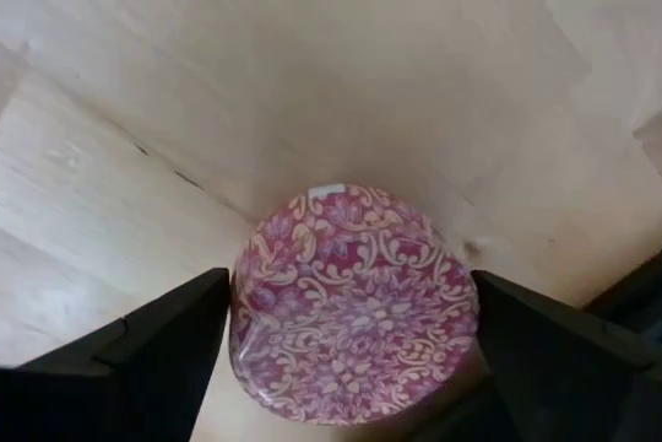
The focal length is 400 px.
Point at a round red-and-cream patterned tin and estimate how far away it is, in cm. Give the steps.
Position in the image: (348, 301)
Opposite edges: (232, 300), (477, 310)
Size in pixels = sqrt((477 - 232)^2 + (310 - 300)^2) = 245 px
Actual size ≈ 5.7 cm
Depth = focal length * actual size / size in pixels = 400 * 5.7 / 245 = 9.3 cm
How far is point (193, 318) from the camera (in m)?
0.082
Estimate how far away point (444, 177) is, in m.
0.116
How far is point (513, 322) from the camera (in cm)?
8.5
